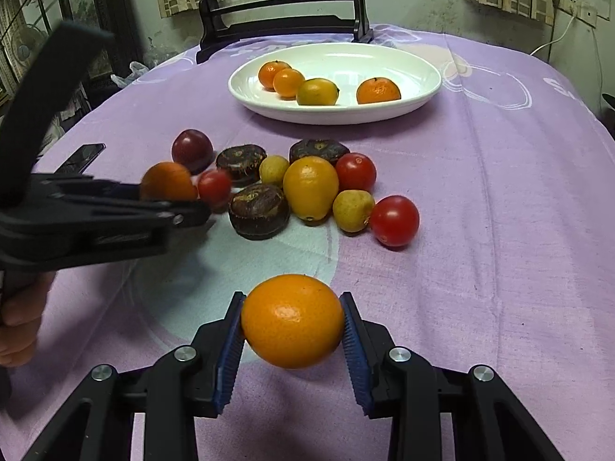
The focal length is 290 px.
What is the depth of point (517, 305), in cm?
12.7
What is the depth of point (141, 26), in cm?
118.6
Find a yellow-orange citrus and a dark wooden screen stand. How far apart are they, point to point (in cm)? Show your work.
Yellow-orange citrus: at (292, 321), depth: about 9.2 cm
Dark wooden screen stand: at (278, 21), depth: about 48.3 cm
Offset across the image: about 45.5 cm
Depth offset = 48.3 - 9.2 = 39.1 cm
Straight-line distance = sqrt(offset across the image^2 + depth offset^2) = sqrt(45.5^2 + 39.1^2) = 60.0 cm
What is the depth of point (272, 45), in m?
0.50
